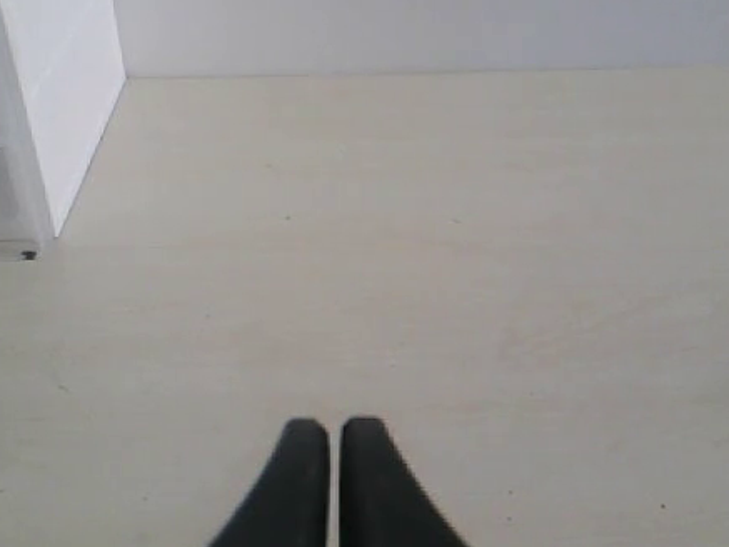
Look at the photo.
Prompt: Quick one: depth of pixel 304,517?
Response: ~0.088 metres.

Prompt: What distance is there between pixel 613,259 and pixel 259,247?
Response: ~0.200 metres.

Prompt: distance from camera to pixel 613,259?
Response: ~0.465 metres.

